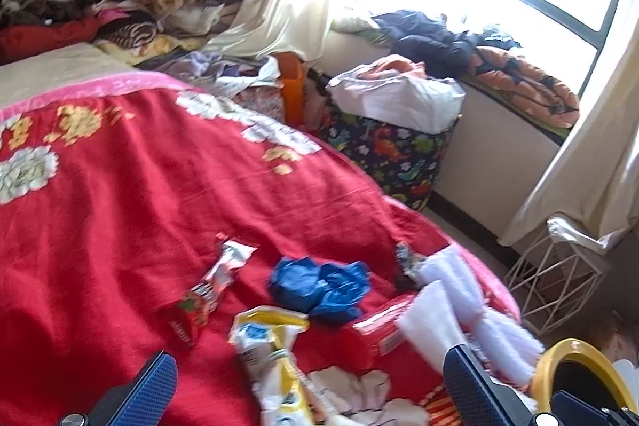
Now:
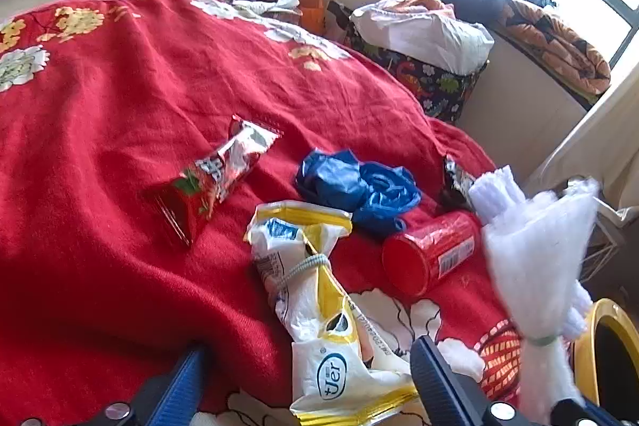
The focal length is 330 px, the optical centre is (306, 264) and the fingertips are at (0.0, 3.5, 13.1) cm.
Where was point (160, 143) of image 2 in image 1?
[163, 264]
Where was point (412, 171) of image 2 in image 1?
[367, 262]
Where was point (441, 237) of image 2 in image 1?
[383, 323]
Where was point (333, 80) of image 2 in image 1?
[300, 182]
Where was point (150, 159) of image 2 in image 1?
[158, 278]
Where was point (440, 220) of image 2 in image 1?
[390, 304]
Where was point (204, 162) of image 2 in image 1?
[198, 287]
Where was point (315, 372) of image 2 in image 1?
out of view
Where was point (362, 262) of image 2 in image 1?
[321, 346]
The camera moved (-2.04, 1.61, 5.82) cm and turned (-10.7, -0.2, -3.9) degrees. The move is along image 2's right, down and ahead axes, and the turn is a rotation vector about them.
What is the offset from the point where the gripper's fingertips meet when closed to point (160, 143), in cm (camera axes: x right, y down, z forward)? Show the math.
Same point in image 1: (163, 264)
Lens distortion: too large to triangulate
Depth ≈ 15.0 cm
Right of the camera ≈ -7.5 cm
Down from the camera ≈ -6.2 cm
Offset = (right, down, depth) - fingertips = (-7.5, -6.2, 15.0) - (0.0, 3.5, 13.1) = (-7.5, -9.7, 1.9) cm
Between the fingers? no
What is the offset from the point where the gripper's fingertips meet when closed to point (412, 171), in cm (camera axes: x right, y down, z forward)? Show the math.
Same point in image 1: (367, 262)
Lens distortion: too large to triangulate
Depth ≈ 24.6 cm
Right of the camera ≈ 8.5 cm
Down from the camera ≈ -7.4 cm
Offset = (right, down, depth) - fingertips = (8.5, -7.4, 24.6) - (0.0, 3.5, 13.1) = (8.5, -10.9, 11.5) cm
Between the fingers? no
